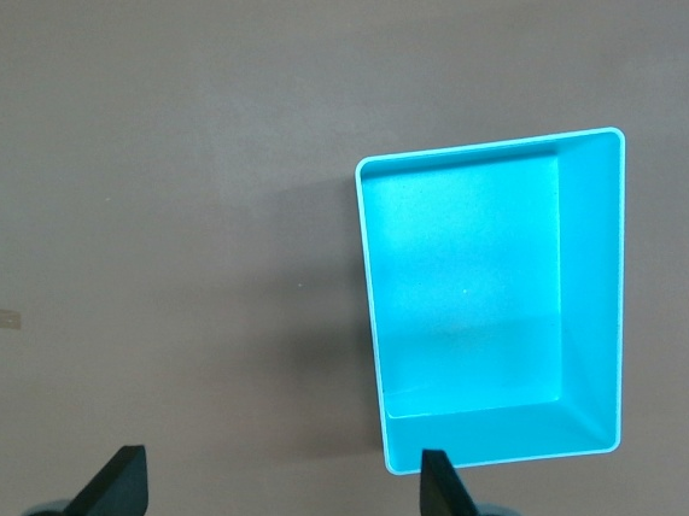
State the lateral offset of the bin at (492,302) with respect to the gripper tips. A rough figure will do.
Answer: 217 mm to the right, roughly.
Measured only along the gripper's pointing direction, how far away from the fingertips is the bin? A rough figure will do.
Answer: It's 379 mm.
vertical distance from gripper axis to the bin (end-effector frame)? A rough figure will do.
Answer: About 3 mm up.
